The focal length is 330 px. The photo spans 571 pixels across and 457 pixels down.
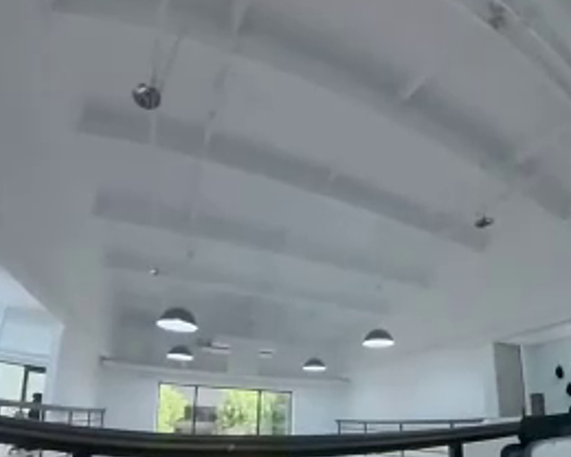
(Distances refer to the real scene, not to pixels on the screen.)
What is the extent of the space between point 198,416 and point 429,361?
4.80m

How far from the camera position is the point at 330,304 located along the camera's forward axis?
619.7cm

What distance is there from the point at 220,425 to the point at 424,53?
7.06 m

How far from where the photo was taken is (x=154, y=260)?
18.469 feet

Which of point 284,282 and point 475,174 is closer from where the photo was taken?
point 475,174

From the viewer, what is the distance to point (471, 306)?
463.5 cm

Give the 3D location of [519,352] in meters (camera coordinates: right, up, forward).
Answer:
(3.928, -1.987, 4.429)

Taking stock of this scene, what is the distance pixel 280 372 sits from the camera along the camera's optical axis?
687.6 centimetres

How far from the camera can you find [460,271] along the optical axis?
5002 mm

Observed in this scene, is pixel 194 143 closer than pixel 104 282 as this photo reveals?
Yes

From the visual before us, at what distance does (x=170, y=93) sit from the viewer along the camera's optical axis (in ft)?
10.68

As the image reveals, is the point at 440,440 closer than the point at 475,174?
Yes

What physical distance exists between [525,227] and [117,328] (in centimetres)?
758.1

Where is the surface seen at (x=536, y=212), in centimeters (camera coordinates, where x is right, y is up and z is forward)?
(324.4, 39.4, 365.9)

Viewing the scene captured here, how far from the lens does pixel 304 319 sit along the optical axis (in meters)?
6.97

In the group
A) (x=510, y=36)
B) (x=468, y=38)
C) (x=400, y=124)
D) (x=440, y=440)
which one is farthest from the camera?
(x=400, y=124)

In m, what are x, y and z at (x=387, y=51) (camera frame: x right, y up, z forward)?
(0.720, 1.431, 2.530)

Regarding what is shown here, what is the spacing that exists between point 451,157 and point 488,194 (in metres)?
1.02

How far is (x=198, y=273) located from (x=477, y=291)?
463.9 cm

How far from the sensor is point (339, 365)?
6746 mm

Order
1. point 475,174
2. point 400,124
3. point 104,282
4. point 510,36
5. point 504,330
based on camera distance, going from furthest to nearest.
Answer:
1. point 104,282
2. point 504,330
3. point 475,174
4. point 400,124
5. point 510,36

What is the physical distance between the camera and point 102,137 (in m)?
3.72

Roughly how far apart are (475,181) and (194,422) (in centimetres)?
665.8
